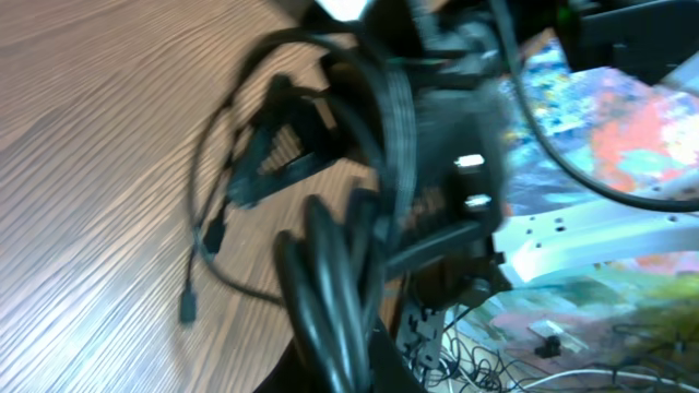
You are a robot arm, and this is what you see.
As far as I can tell, the point at (615, 332) is 1347 millimetres from the camera.
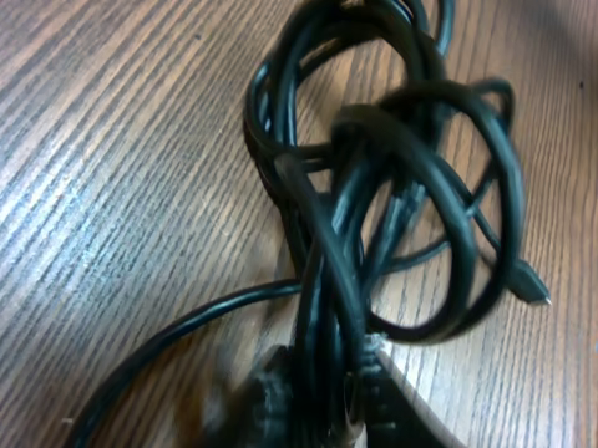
As far as I can tell, the point at (185, 72) is 151 millimetres from the camera.
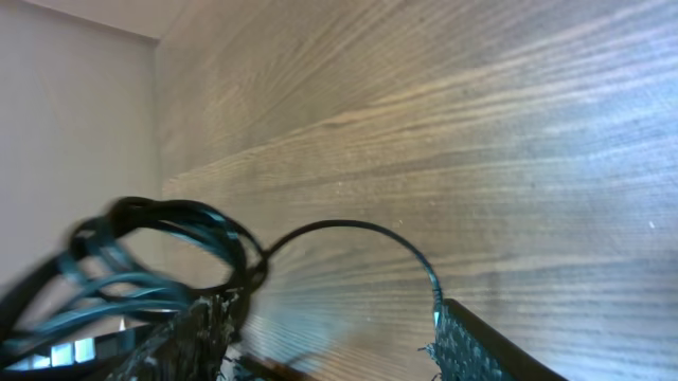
As far as I can tell, the point at (215, 70) is 675 millimetres from the camera.
